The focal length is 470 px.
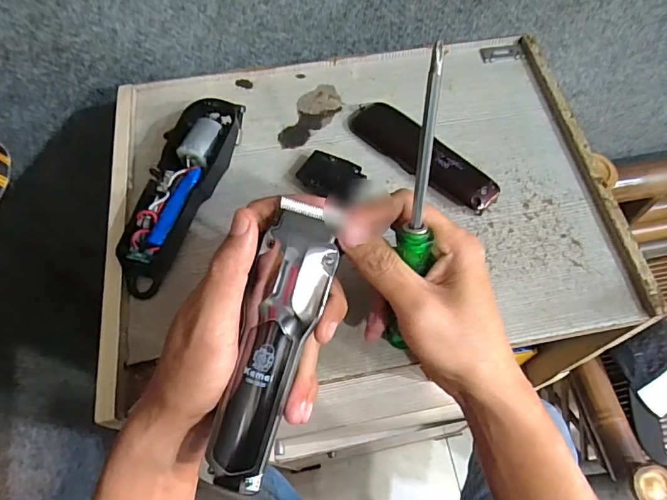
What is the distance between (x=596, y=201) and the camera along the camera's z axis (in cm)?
36.9

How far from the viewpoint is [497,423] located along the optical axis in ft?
0.911

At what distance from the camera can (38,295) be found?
65.1 cm

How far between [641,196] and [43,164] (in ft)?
2.775

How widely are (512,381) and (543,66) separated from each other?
31.5 centimetres

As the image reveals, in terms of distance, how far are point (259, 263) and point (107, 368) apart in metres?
0.142

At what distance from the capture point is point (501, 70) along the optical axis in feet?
1.460

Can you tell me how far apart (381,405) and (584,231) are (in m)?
0.330

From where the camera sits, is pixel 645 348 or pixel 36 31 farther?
pixel 645 348

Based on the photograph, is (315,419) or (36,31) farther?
(315,419)

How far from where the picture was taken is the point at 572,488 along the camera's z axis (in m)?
0.276

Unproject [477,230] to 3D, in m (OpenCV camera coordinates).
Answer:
(0.117, -0.016, 0.369)

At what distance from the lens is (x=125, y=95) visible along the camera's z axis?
44.4 cm

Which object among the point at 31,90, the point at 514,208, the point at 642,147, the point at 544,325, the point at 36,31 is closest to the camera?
the point at 544,325

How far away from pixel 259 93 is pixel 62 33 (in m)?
0.177

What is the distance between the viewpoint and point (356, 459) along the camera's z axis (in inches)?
44.46

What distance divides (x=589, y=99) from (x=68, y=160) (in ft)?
2.285

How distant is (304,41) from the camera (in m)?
0.480

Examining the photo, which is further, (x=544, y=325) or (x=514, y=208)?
(x=514, y=208)

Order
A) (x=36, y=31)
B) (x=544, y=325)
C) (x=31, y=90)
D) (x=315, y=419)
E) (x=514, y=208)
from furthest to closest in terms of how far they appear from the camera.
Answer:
1. (x=315, y=419)
2. (x=31, y=90)
3. (x=36, y=31)
4. (x=514, y=208)
5. (x=544, y=325)

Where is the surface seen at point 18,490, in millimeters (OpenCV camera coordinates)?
(-364, 280, 579)

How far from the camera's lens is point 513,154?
399 mm

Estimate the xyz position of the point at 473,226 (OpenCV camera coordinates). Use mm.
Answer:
(114, -19, 370)
